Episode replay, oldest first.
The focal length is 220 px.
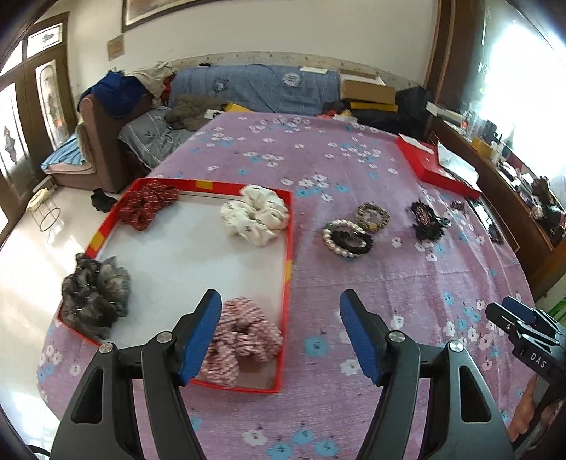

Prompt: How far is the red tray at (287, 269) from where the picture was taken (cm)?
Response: 23.0

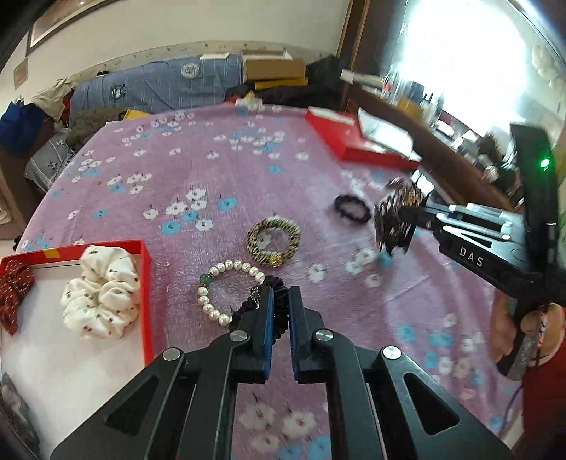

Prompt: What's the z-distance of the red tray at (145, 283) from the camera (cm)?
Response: 16.4

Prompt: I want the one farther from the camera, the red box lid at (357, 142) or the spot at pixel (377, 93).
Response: spot at pixel (377, 93)

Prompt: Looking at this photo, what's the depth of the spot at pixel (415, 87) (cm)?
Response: 64.5

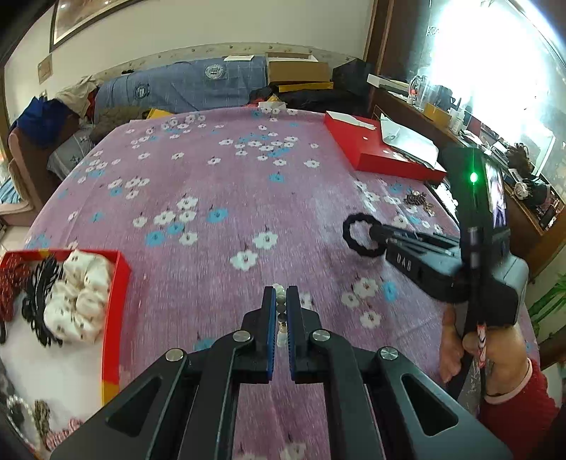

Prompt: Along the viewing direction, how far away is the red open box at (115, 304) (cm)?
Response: 14.3

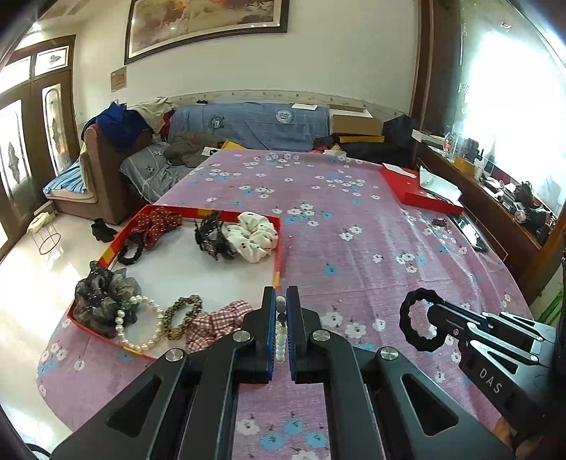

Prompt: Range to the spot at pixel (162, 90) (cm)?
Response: 167.2

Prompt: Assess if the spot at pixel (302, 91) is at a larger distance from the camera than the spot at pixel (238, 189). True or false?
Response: true

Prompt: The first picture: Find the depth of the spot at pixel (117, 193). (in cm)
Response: 147.2

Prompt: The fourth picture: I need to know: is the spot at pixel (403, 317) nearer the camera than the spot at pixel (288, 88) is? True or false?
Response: true

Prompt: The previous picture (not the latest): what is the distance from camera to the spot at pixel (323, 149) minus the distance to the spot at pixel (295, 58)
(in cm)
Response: -78.0

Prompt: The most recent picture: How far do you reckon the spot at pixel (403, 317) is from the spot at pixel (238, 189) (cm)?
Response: 45.2

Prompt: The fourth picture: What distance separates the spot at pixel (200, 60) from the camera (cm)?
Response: 148.5

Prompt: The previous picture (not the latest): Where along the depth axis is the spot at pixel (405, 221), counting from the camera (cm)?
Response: 26.9

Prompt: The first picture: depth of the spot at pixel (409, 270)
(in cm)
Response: 27.1

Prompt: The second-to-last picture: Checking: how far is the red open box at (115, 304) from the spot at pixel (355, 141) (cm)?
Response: 43.2

